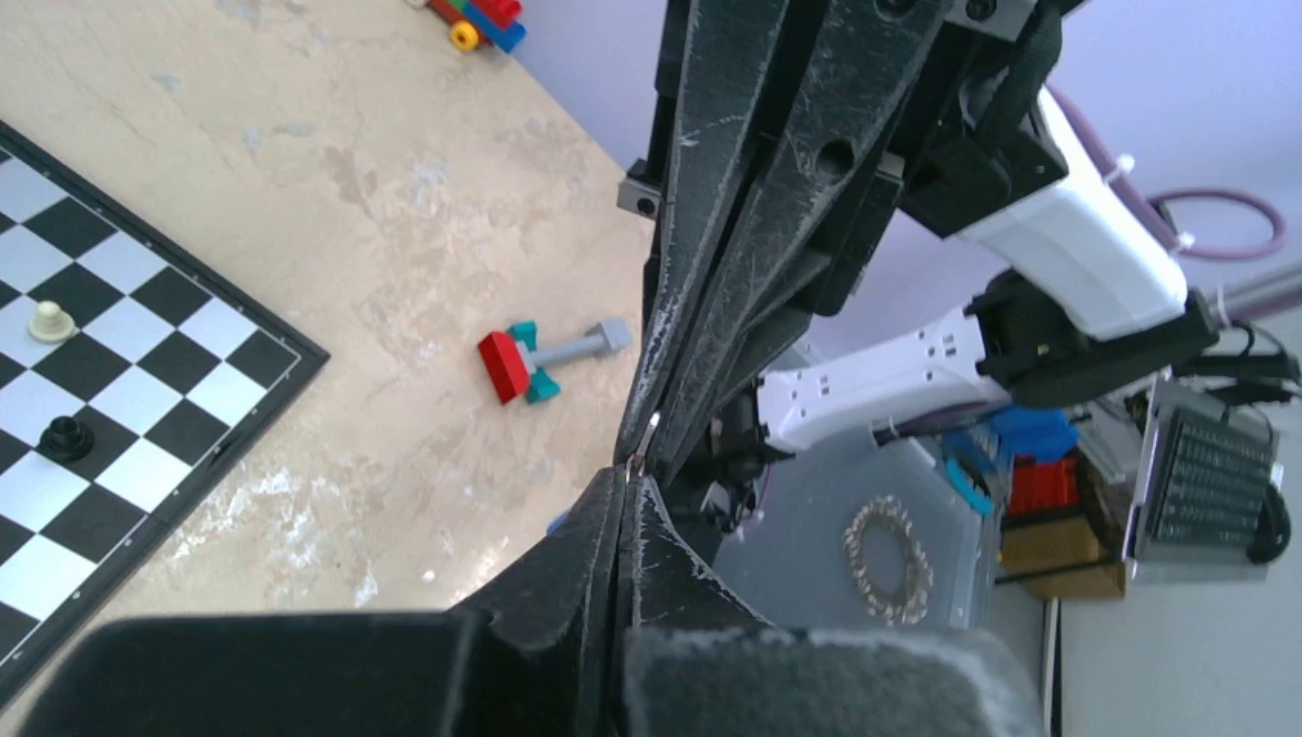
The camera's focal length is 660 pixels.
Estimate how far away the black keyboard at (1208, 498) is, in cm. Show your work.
Actual span ≈ 12.7 cm
Opposite edges: (1199, 544), (1225, 422)
Span in pixels = sqrt((1225 - 1199)^2 + (544 - 422)^2) = 125 px
Distance from the camera = focal length * actual span / span in pixels = 660 * 12.7 / 125 = 67.1 cm
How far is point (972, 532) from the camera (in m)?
1.007
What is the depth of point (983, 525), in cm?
103.1
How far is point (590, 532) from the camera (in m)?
0.103
